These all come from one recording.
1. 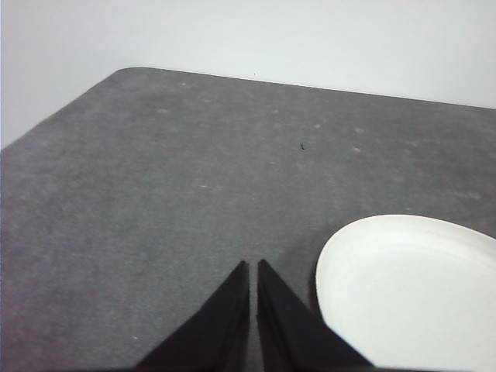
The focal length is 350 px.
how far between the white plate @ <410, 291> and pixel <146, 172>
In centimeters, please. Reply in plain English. The estimated distance from pixel <146, 172> to the white plate @ <410, 291> is 28.5 centimeters.
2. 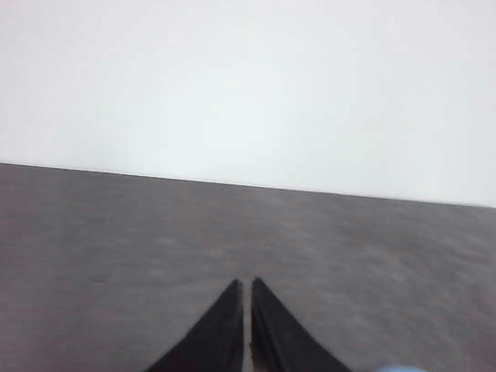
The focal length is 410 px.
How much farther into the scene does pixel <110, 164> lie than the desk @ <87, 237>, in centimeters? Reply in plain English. With the desk @ <87, 237> set to zero depth, pixel <110, 164> sits at 14.2 centimeters.
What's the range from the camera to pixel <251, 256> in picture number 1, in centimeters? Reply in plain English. Pixel <251, 256> in picture number 1 lies at roughly 30.0 centimeters from the camera.
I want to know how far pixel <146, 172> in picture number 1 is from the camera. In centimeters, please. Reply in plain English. The photo places pixel <146, 172> in picture number 1 at a depth of 39.0 centimeters.
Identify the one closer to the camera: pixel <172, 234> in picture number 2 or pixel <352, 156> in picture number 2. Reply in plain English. Of pixel <352, 156> in picture number 2 and pixel <172, 234> in picture number 2, the one nearer the lens is pixel <172, 234> in picture number 2.
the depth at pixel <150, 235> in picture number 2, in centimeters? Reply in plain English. Pixel <150, 235> in picture number 2 has a depth from the camera of 65.4 centimeters.
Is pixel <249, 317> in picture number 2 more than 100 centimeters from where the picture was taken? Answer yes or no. no
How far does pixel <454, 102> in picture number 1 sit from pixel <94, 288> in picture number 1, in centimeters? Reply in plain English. Pixel <94, 288> in picture number 1 and pixel <454, 102> in picture number 1 sit about 73.6 centimeters from each other.
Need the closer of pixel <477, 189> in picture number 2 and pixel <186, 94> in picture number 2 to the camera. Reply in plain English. Of pixel <477, 189> in picture number 2 and pixel <186, 94> in picture number 2, the camera is closer to pixel <186, 94> in picture number 2.
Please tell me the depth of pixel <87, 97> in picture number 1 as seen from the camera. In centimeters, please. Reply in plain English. Pixel <87, 97> in picture number 1 appears at a camera distance of 55.2 centimeters.
